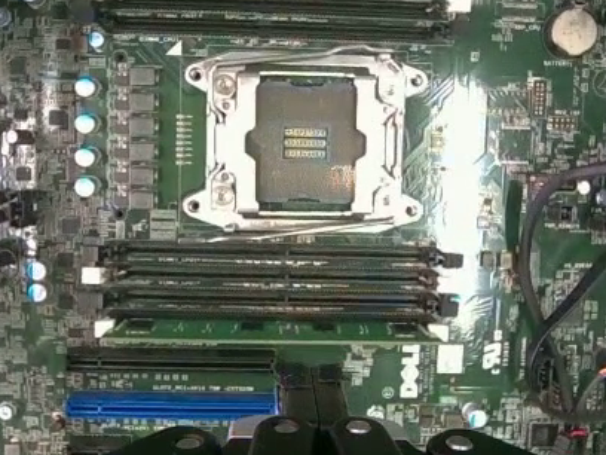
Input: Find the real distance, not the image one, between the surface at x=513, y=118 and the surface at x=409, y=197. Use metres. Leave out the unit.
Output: 0.057
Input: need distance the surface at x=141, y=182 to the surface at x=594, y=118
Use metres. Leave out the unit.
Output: 0.199
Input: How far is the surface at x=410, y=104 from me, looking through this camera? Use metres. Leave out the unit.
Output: 0.252
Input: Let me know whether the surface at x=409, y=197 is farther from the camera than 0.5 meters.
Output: no
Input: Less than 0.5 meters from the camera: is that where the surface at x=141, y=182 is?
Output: yes
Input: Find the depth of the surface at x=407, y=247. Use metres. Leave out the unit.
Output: 0.258
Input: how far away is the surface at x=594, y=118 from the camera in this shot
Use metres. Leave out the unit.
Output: 0.258
